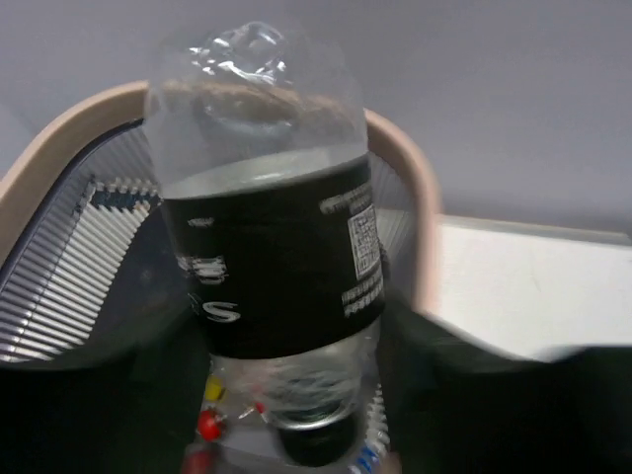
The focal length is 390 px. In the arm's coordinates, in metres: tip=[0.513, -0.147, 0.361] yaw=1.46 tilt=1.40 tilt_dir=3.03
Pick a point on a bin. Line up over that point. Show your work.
Bin: at (423, 227)
Spot straight below the gripper: (294, 284)
Offset right in the picture ~ 0.065 m
Offset up in the picture ~ 0.048 m
Picture right, in the arm's axes = (cos(yaw), sin(yaw)) = (cos(1.46), sin(1.46)) = (0.111, 0.994)
Picture up, in the arm's axes = (-sin(yaw), cos(yaw)) = (-0.994, 0.111)
Move = offset right * picture right + offset up * picture up = 0.065 * (0.111, 0.994) + 0.048 * (-0.994, 0.111) = (-0.040, 0.070) m
Goal = tip + move = (0.513, -0.147) + (-0.040, 0.070) = (0.473, -0.077) m
Distance to move = sqrt((-0.040)**2 + 0.070**2) = 0.081 m
Already lined up (within 0.02 m)? 0.081 >= 0.02, so no
